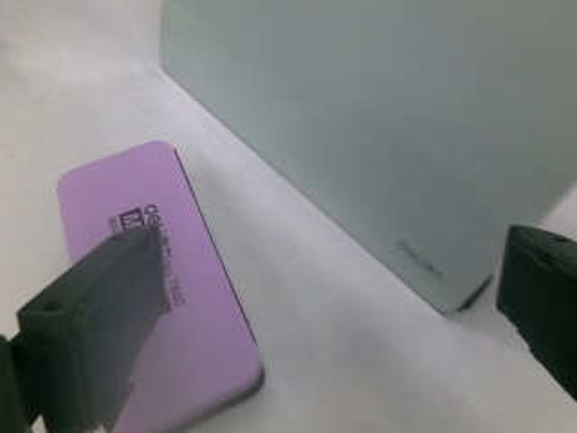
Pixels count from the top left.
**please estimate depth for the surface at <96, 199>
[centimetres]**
15.7cm.

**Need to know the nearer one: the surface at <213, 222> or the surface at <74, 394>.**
The surface at <74, 394>.

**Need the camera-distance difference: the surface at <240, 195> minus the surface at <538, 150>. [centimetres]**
8.0cm.

